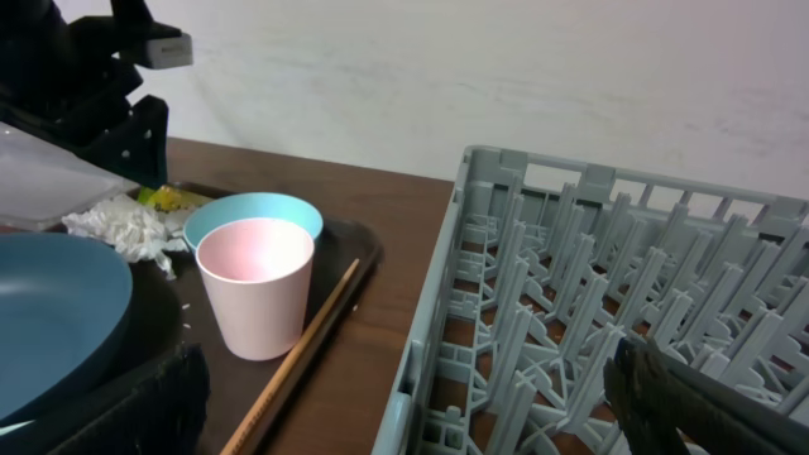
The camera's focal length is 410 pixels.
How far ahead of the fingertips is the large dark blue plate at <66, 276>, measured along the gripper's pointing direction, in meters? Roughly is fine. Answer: Roughly 0.20 m.
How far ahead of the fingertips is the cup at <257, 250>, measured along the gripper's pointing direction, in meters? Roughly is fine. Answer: Roughly 0.20 m.
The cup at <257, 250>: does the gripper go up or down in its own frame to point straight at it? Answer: To aim directly at the cup at <257, 250>, the end effector must shift, in its own frame, down.
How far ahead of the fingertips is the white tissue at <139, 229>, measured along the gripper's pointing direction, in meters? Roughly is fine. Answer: Roughly 0.26 m.
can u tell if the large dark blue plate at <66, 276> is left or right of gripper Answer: I'm going with left.
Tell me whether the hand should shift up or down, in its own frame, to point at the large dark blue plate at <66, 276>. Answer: The gripper should go down.
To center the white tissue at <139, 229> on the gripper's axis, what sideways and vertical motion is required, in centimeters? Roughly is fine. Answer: Move 24 cm to the left and 9 cm down.
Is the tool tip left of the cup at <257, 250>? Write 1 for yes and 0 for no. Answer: 0
